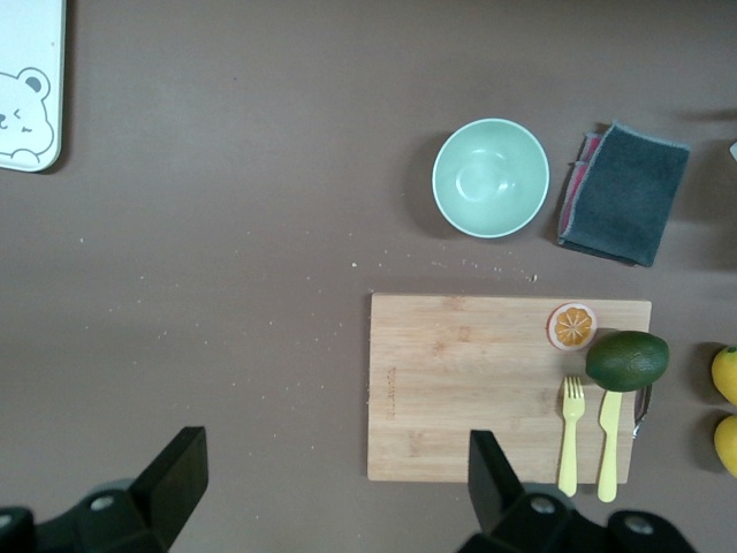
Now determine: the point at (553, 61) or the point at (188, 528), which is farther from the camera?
the point at (188, 528)
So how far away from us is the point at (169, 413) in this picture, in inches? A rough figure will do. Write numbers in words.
twenty-two inches
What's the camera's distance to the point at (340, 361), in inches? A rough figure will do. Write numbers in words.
twenty-one inches
